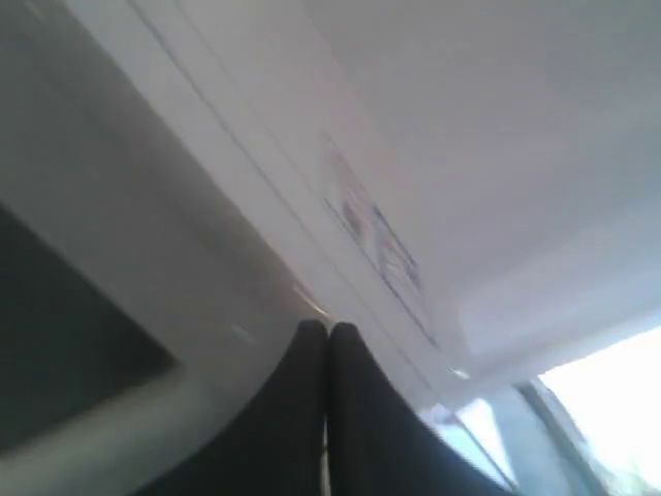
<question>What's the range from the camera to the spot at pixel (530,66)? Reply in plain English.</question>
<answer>The spot at pixel (530,66) has a depth from the camera of 425 millimeters.</answer>
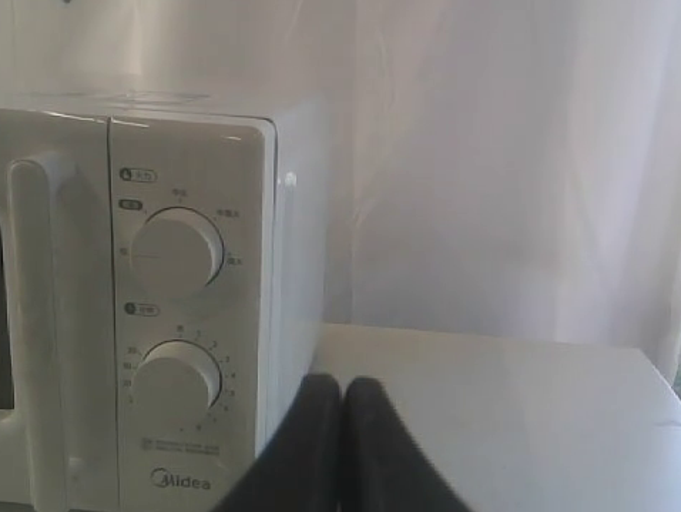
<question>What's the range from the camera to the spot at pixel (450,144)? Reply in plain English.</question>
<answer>The spot at pixel (450,144) has a depth from the camera of 667 millimeters.</answer>
